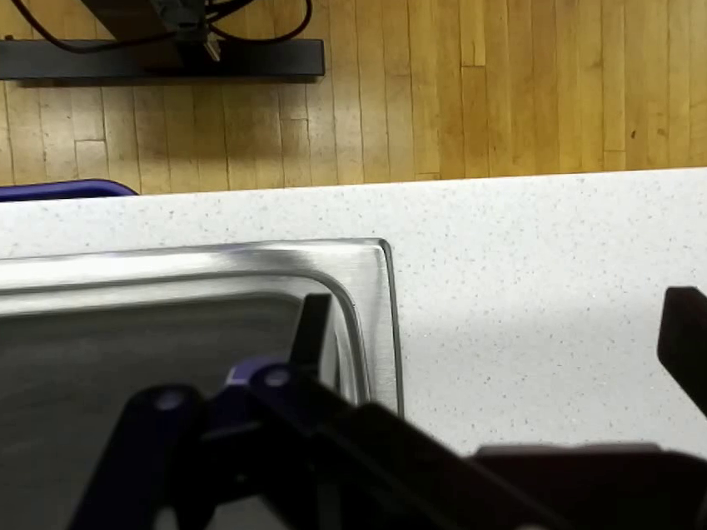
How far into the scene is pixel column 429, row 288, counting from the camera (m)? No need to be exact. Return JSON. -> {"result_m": 0.50}
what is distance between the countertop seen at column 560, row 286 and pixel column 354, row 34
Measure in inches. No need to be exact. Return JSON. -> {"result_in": 38}
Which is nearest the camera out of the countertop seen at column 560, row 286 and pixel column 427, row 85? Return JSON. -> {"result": "countertop seen at column 560, row 286"}
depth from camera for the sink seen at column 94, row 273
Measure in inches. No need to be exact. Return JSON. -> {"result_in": 17}
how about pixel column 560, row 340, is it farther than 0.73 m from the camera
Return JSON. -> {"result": false}
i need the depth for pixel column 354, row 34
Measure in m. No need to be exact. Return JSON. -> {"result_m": 1.32}
